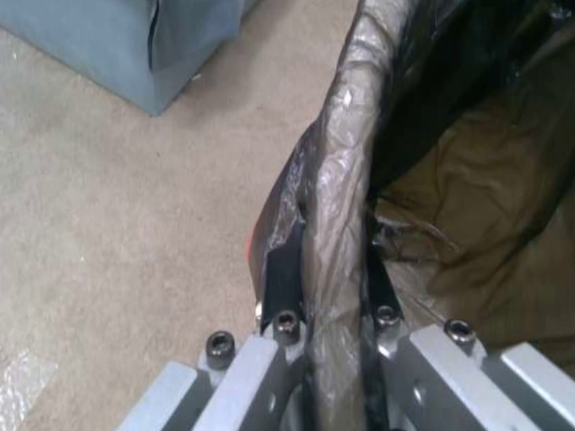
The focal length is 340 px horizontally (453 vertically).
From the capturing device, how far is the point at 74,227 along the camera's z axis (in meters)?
0.483

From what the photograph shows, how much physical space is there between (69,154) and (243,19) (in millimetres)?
452

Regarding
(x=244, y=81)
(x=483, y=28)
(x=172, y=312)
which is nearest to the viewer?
(x=483, y=28)

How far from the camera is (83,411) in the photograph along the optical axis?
15.00 inches

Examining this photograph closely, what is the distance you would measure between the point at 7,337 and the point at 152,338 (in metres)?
0.162

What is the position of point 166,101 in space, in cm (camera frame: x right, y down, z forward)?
(-21.4, -15.1, 60.8)

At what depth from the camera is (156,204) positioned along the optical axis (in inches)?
20.94

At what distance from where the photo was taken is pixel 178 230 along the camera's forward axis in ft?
1.706

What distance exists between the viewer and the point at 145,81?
0.547 metres

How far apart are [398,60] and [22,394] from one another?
1.508 ft

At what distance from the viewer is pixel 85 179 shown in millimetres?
522

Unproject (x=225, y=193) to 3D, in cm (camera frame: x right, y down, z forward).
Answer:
(-10.3, -2.6, 56.9)

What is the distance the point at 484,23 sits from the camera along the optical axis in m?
0.172

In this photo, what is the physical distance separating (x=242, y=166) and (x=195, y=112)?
125 millimetres

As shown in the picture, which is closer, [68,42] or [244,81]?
[68,42]

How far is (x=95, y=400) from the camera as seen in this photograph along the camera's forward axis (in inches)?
15.29

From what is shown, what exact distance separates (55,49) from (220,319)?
0.465 m

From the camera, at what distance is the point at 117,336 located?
16.88 inches

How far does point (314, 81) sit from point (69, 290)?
0.550 meters

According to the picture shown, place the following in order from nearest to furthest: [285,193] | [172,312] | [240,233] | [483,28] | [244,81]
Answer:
[285,193], [483,28], [172,312], [240,233], [244,81]

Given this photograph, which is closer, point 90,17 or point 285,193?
point 285,193

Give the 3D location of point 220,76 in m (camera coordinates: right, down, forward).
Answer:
(-0.135, -0.209, 0.698)
